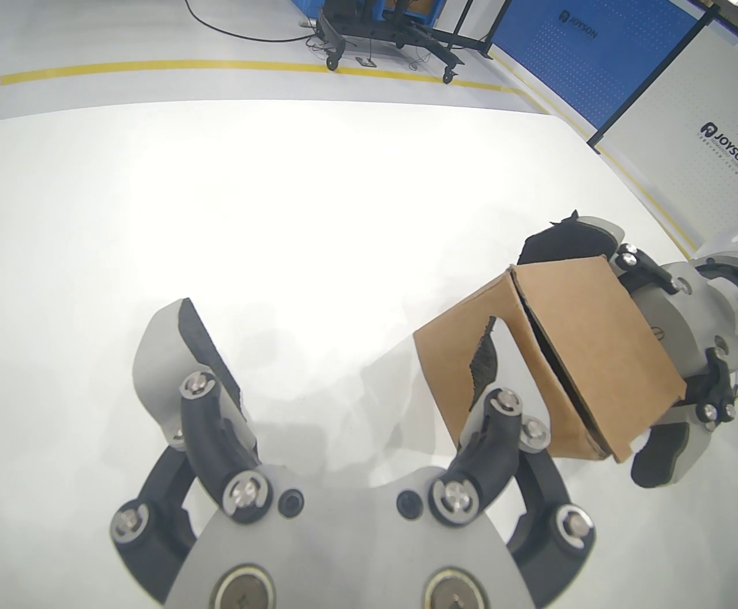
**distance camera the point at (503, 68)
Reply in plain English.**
Along the camera's viewing axis, the point at (503, 68) is 2.660m out.

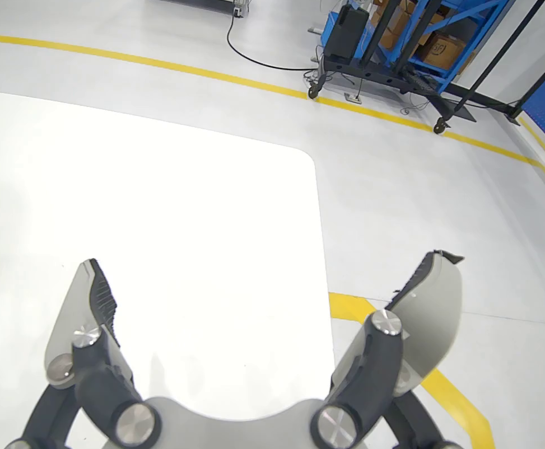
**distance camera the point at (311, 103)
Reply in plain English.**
Along the camera's viewing axis, the point at (311, 103) is 1.853m out.

